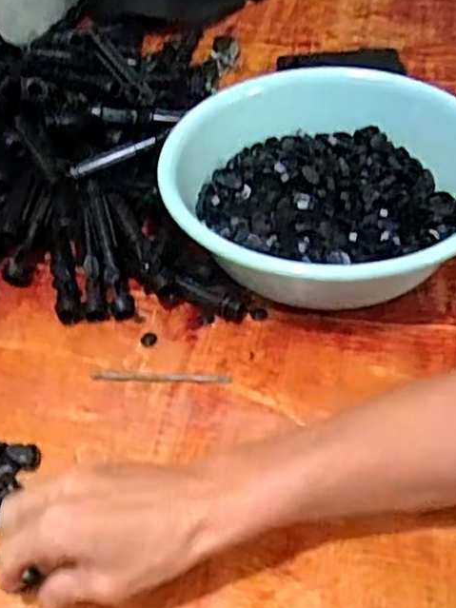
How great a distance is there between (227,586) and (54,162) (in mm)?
437

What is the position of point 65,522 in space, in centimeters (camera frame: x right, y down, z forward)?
(-9.0, 12.1, 36.5)

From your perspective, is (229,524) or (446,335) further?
(446,335)

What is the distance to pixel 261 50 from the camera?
916 millimetres

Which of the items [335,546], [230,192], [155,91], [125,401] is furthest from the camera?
[155,91]

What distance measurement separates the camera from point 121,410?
0.534m

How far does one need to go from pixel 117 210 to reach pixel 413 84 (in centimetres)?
31.2

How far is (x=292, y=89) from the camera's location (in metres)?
0.681

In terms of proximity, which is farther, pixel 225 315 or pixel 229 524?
pixel 225 315

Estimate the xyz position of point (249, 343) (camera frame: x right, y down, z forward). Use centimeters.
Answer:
(1.9, 3.4, 57.0)

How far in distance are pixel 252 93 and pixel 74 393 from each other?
1.159 feet

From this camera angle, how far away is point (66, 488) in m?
0.384

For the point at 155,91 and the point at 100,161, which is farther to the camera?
the point at 155,91

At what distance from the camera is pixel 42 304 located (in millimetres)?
612

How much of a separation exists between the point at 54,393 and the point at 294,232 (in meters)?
0.255

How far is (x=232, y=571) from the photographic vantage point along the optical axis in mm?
444

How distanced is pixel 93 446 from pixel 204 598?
0.143 metres

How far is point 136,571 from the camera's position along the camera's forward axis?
37.2 cm

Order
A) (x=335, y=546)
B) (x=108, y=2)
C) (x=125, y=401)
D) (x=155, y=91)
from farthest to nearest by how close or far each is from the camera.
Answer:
1. (x=108, y=2)
2. (x=155, y=91)
3. (x=125, y=401)
4. (x=335, y=546)

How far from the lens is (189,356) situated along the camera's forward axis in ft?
1.862

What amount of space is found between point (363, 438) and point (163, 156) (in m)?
0.348

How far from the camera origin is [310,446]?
396mm

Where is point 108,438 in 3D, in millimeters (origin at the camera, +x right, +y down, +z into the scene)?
(-93, 104, 515)
